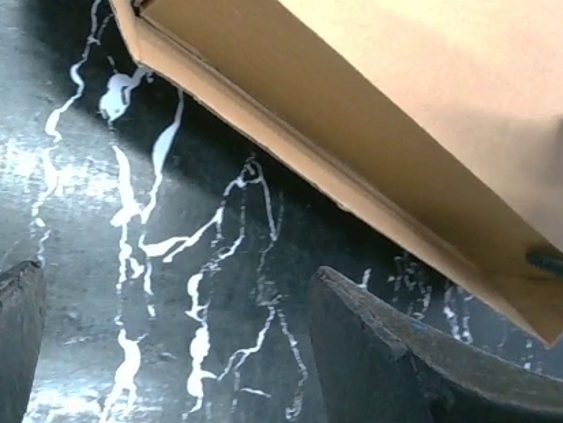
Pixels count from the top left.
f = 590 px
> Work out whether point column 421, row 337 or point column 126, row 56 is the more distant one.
Point column 126, row 56.
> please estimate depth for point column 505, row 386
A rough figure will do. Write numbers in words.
Seventy-nine millimetres.
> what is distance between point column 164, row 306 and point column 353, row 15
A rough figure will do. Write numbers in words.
One hundred thirty-seven millimetres.
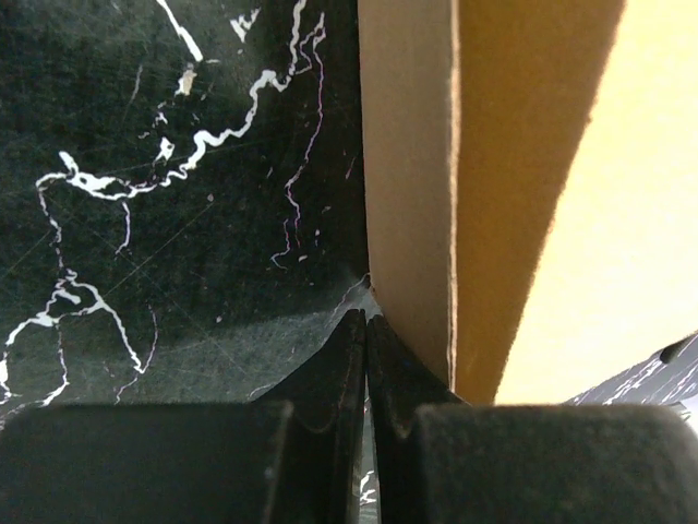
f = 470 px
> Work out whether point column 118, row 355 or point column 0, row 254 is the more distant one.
Point column 118, row 355.
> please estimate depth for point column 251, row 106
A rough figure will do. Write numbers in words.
One hundred one millimetres.
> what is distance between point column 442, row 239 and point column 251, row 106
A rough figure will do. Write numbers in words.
Forty-nine millimetres.
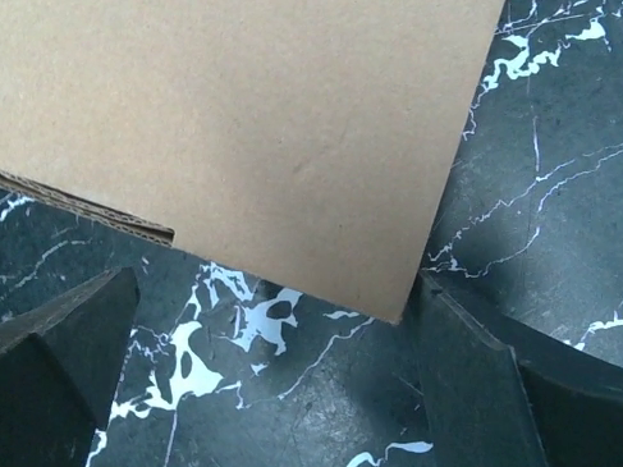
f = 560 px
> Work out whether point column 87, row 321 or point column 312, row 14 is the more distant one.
Point column 312, row 14.
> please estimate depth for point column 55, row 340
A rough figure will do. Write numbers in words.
Ninety-nine millimetres.
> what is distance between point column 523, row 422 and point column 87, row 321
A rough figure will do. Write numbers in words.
Eighty-five millimetres.
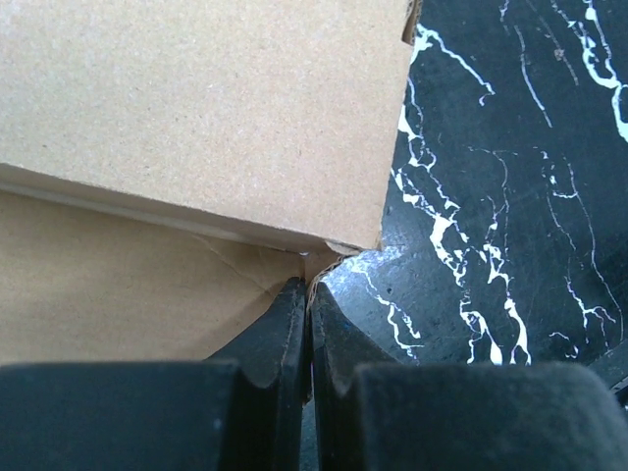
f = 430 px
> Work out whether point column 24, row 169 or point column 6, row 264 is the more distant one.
Point column 6, row 264.
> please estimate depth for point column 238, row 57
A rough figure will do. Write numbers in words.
One hundred nine millimetres.
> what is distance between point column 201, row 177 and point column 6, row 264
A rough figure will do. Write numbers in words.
Ninety-one millimetres.
